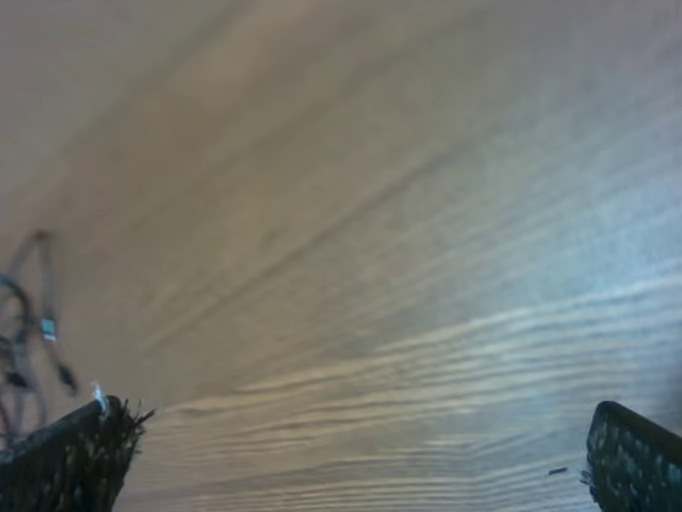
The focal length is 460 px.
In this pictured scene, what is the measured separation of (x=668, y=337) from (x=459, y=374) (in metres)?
0.121

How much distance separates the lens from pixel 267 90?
1.483 ft

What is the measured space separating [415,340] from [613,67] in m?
0.215

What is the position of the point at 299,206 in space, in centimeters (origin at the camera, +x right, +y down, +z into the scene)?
(-3.6, -4.3, 40.4)

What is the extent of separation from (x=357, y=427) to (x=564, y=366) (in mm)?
154

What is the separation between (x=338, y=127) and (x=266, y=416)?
0.822 feet

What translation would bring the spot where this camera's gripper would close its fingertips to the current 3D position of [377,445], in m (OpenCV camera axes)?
(0.021, 0.101, 0.233)

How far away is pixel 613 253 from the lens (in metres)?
0.256

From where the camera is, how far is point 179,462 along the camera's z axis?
1.465 feet

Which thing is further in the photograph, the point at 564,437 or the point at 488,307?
the point at 488,307

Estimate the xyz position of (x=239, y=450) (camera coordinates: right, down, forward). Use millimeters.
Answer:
(-87, 168, 404)

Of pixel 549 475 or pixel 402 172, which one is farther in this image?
pixel 402 172

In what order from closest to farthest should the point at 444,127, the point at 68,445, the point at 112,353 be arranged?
the point at 68,445 < the point at 444,127 < the point at 112,353

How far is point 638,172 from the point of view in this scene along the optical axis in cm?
25.4

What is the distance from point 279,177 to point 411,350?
0.202 meters

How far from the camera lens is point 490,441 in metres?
0.282

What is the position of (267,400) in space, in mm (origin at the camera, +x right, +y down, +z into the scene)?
(-61, 122, 393)

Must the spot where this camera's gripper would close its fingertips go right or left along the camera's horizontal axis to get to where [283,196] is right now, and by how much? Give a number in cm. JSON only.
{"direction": "left", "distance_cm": 5.6}

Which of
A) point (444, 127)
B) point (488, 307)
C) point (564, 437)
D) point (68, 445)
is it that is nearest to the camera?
point (68, 445)

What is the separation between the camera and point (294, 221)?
0.405 m

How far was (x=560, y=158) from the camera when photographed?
0.281 meters

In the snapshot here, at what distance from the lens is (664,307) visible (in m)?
0.238

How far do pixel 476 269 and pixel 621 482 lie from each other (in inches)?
8.94

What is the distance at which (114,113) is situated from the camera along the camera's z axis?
599 mm

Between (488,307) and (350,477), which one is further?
(350,477)

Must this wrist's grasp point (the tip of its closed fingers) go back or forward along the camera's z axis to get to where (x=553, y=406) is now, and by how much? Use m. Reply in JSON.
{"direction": "forward", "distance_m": 0.169}

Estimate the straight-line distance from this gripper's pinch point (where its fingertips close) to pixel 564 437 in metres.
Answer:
0.217
